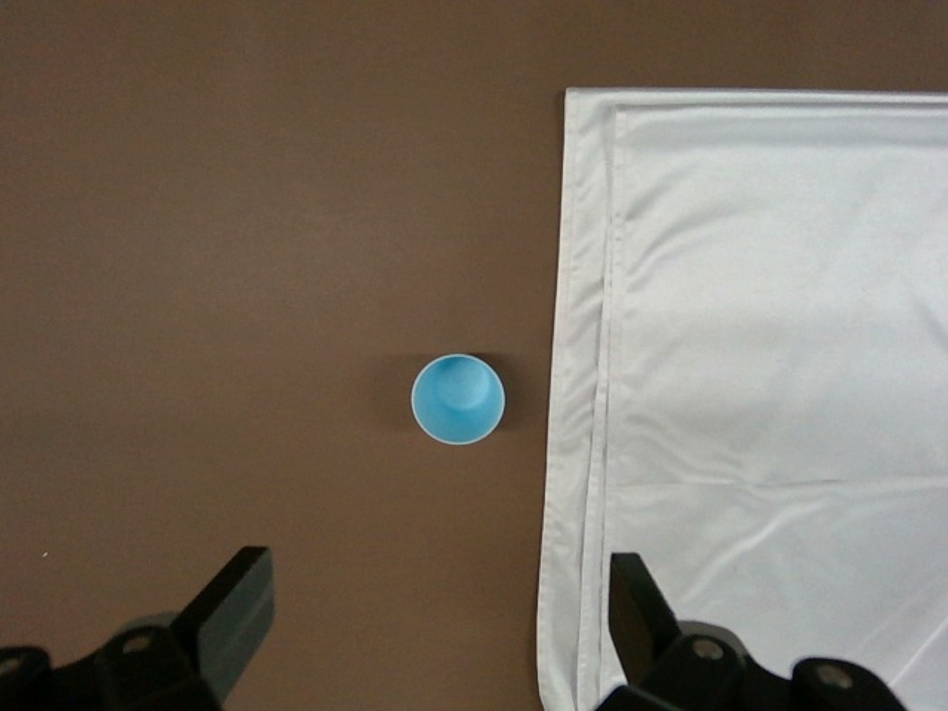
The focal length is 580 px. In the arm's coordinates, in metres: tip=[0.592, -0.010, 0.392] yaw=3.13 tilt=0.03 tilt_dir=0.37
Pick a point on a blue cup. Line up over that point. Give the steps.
Blue cup: pixel (458, 399)
Spot straight below the gripper: (479, 387)
Error right in the picture ≈ -0.021 m
Error up in the picture ≈ -0.011 m
Picture right, in the arm's axes = (cos(yaw), sin(yaw)) = (cos(3.13), sin(3.13)) = (-1.000, 0.012)
Picture up, in the arm's axes = (-sin(yaw), cos(yaw)) = (-0.012, -1.000)
Move = error right × picture right + error up × picture up = -0.021 × (-1.000, 0.012) + (-0.011) × (-0.012, -1.000) = (0.021, 0.011) m
New position = tip + move = (0.592, -0.010) + (0.021, 0.011) = (0.613, 0.001) m
Length of the move = √(0.021² + 0.011²) = 0.024 m
Lined up already (within 0.02 m)? 0.024 ≥ 0.02, so no
